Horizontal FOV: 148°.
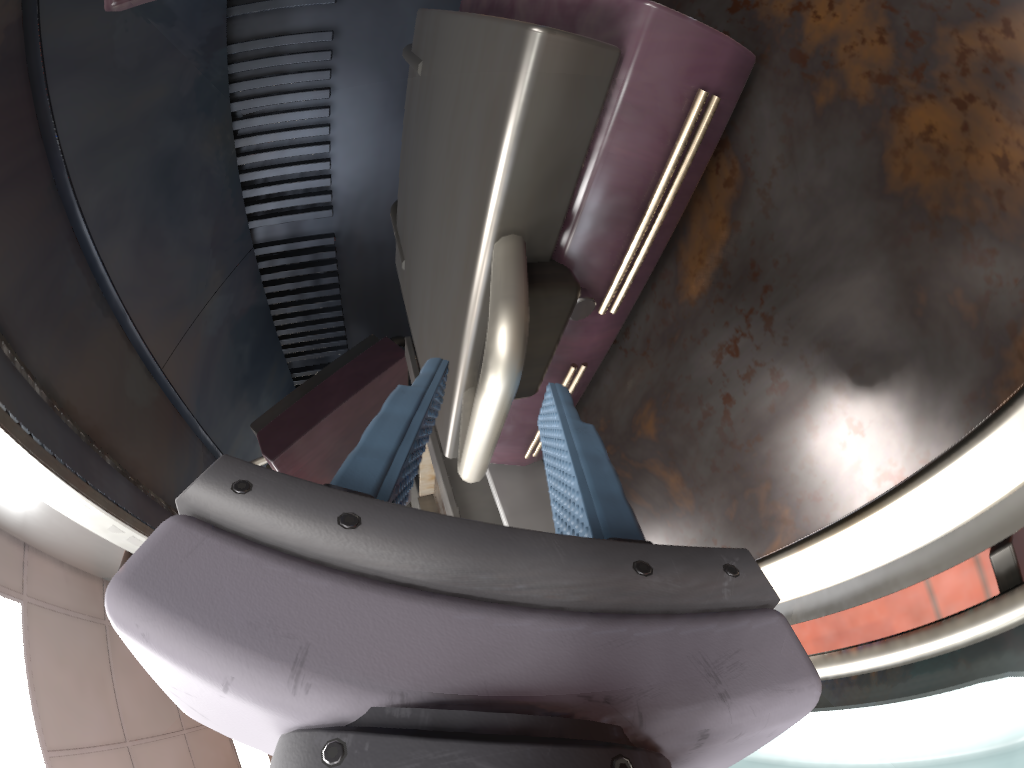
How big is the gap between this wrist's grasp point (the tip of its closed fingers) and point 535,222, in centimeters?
9.8

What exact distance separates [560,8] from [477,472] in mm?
306

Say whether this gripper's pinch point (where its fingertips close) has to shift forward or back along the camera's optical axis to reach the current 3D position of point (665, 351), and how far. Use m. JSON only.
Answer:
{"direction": "forward", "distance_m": 0.065}

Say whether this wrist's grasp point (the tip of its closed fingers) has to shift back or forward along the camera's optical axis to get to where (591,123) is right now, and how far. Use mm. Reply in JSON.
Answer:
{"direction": "back", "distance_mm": 41}

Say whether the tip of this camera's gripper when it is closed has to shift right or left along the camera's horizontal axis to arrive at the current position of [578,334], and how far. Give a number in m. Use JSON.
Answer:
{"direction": "right", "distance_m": 0.058}

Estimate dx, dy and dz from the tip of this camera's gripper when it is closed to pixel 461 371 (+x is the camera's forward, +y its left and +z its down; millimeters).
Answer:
(96, 30, -14)

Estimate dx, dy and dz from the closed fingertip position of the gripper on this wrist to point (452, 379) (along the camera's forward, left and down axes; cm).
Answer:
(11.8, 4.0, -0.8)

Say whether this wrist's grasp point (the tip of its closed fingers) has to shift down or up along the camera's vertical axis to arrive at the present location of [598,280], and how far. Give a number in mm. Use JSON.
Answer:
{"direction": "up", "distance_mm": 72}

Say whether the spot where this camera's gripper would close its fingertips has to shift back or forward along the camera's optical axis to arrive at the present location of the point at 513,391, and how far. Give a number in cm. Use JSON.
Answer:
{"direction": "back", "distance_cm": 2.2}

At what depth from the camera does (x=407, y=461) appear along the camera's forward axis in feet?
0.37

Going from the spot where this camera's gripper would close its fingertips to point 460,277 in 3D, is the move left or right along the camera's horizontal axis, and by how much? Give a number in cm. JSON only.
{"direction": "left", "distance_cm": 2.6}

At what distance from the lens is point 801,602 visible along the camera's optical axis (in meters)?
0.20

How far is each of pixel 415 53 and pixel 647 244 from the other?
0.35 meters

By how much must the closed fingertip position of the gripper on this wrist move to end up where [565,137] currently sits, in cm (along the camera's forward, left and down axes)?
(-3.8, -3.6, -12.7)

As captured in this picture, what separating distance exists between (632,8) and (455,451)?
397 millimetres

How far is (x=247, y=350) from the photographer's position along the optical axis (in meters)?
0.87

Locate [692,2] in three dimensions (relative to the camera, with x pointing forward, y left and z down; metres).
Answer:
(0.156, -0.120, -0.253)

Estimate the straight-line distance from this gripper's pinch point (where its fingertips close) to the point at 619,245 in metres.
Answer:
0.12

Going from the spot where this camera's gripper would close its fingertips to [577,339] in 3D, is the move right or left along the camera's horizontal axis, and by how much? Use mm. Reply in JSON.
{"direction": "right", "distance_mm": 58}

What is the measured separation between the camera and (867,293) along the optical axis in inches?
5.07
